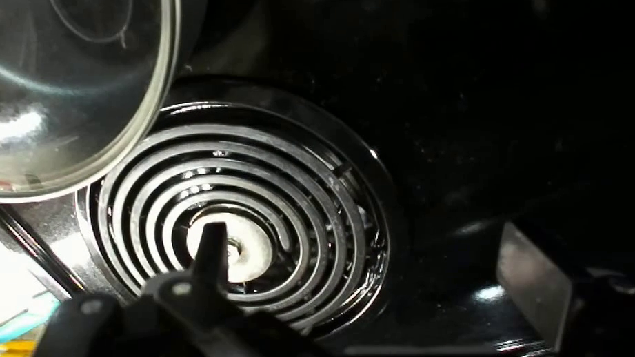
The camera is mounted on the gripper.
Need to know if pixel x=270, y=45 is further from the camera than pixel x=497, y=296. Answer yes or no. no
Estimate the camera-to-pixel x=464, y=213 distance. approximately 32.3 centimetres
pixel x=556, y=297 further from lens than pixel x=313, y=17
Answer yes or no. no
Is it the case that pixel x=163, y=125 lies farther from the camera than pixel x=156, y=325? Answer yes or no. yes
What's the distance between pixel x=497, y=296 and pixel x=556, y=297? approximately 23.3 centimetres
